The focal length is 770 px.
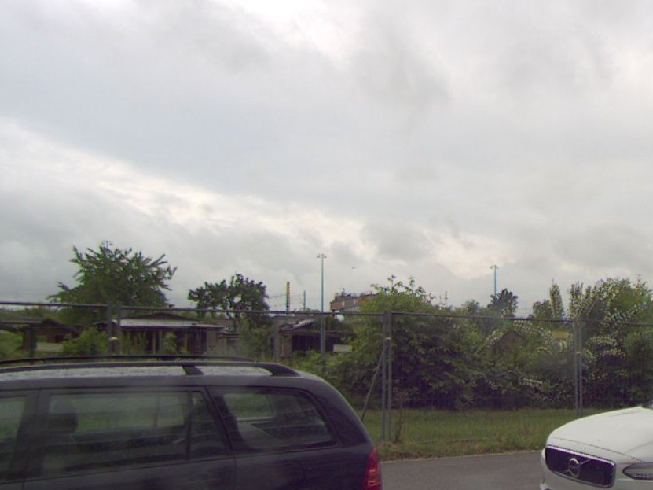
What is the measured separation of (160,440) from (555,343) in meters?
17.3

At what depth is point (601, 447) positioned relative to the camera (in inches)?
223

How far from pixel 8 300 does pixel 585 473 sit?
670 cm

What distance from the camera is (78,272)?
72489mm

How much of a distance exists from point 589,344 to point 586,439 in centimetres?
1583

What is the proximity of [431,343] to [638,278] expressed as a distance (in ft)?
26.1

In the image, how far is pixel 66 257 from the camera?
7134 cm

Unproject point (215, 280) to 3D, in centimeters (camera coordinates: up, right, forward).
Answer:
(-183, -558, 4215)

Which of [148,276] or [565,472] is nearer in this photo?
[565,472]

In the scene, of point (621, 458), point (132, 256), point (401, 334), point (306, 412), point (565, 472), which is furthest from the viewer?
point (132, 256)

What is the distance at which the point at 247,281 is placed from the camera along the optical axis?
4217 centimetres

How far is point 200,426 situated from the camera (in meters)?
4.61

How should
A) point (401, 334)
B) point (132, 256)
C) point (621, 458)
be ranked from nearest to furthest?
point (621, 458)
point (401, 334)
point (132, 256)

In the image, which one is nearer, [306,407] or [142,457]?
[306,407]

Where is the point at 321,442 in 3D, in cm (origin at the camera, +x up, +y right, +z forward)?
(-109, -3, 446)

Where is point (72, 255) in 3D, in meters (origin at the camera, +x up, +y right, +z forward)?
(-1.09, -20.90, 70.92)

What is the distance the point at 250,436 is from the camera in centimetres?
450

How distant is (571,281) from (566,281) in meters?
0.30

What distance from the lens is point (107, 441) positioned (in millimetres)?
5482

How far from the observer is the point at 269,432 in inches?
184

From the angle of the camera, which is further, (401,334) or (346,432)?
(401,334)

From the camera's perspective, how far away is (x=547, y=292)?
2209 cm

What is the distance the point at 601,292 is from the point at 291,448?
62.2 ft
